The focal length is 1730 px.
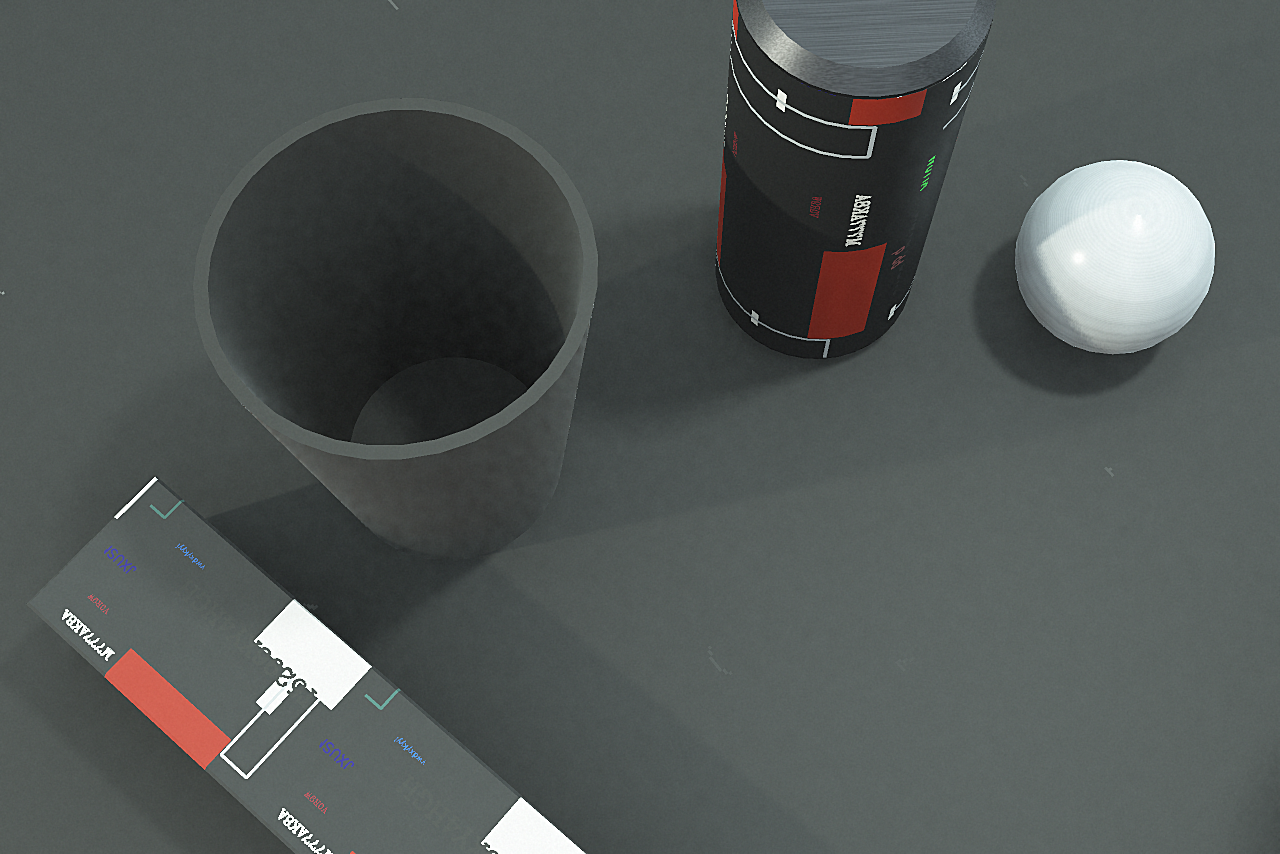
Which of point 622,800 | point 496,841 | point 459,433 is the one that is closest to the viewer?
point 459,433

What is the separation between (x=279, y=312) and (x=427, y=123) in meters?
0.058

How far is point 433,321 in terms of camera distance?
17.43 inches

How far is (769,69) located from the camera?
347mm

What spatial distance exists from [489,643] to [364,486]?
0.082 m

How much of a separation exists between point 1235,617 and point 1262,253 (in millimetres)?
105

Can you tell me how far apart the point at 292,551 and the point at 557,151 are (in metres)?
0.135

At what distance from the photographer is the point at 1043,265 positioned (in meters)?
0.432

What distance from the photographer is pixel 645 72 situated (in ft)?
1.628

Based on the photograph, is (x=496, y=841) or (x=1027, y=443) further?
(x=1027, y=443)

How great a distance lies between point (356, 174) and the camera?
38.5 cm

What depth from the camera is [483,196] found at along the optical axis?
39.1cm

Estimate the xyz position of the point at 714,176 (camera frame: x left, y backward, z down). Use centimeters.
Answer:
(-2.1, -48.3, -7.0)

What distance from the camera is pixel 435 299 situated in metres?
0.434

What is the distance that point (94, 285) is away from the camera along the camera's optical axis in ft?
1.549

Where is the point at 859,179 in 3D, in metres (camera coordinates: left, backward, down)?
(-0.047, -0.370, -0.053)

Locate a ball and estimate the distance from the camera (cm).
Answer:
(1115, 257), 42.1 cm

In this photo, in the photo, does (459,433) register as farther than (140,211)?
No
